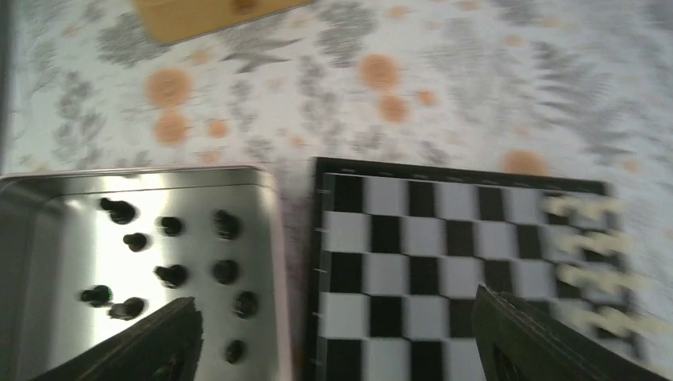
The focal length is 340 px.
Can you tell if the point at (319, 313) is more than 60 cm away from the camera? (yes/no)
no
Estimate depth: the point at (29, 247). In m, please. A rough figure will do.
0.24
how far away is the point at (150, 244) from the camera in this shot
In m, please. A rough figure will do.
0.26
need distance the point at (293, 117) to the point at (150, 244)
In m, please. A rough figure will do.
0.16
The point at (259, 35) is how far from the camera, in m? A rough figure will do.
0.33
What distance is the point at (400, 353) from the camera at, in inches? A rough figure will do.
10
